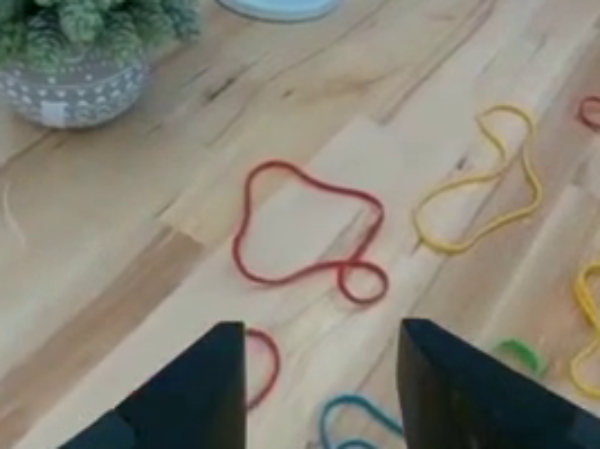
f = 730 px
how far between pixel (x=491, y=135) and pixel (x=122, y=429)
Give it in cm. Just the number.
42.6
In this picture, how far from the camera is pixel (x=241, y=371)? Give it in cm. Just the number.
9.0
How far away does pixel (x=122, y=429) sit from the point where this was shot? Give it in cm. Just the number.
7.0
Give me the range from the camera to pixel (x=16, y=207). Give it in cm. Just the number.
37.6
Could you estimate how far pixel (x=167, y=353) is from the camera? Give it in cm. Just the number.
32.7
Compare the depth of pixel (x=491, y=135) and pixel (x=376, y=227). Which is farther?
pixel (x=491, y=135)
